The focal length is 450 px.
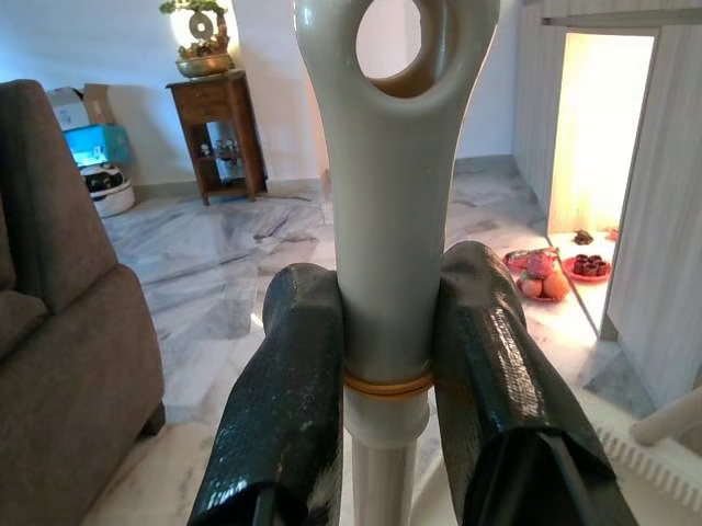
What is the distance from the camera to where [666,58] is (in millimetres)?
838

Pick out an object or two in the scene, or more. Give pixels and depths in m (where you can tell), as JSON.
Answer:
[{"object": "brown sofa", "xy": [66, 328], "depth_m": 0.802}, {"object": "wooden side table", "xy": [218, 132]}]

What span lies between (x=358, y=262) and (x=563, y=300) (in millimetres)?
1435

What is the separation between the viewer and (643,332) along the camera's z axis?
3.147ft

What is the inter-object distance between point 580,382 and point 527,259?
47.9 cm

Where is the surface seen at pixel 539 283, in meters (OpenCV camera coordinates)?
(0.564, 0.067, 1.363)

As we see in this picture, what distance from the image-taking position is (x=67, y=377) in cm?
79.3

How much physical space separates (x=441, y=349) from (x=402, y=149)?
3.7 centimetres

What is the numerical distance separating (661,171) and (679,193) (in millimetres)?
78

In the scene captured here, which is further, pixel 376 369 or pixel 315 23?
pixel 376 369

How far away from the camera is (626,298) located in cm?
103.9

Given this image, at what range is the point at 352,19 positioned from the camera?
6.3 cm

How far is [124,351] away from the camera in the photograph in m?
0.908

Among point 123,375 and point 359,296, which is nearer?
point 359,296

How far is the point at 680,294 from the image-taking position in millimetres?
806

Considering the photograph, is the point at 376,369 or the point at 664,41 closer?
the point at 376,369

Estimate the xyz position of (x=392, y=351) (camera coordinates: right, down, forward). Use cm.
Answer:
(0.7, 1.7, 8.7)

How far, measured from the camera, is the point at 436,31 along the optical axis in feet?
0.226
